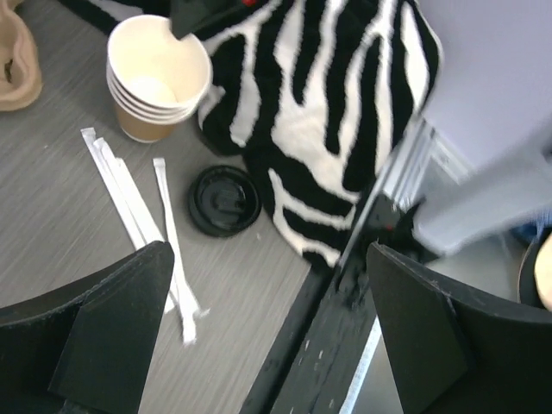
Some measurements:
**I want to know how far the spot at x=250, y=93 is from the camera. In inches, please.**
16

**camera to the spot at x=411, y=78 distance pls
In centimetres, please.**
46

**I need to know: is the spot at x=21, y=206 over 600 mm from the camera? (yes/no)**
no

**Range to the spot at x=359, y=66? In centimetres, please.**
41

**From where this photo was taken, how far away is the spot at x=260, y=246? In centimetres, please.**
48

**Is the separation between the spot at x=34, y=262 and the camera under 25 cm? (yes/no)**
no

